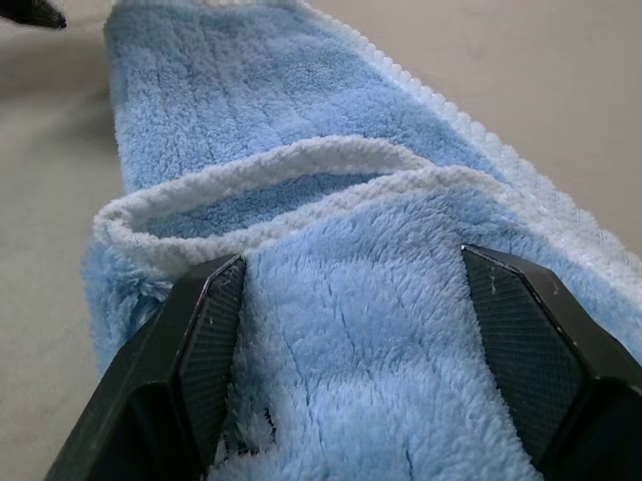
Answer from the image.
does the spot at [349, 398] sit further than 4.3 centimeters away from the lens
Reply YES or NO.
YES
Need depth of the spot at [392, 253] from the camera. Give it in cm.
Approximately 9.5 centimeters
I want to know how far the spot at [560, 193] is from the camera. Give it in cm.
Approximately 11.4 centimeters
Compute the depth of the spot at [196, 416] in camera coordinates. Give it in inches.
Approximately 2.5 inches
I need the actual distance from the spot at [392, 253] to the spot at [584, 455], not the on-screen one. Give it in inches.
Approximately 2.0 inches
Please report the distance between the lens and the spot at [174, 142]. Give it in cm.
Approximately 12.6 centimeters
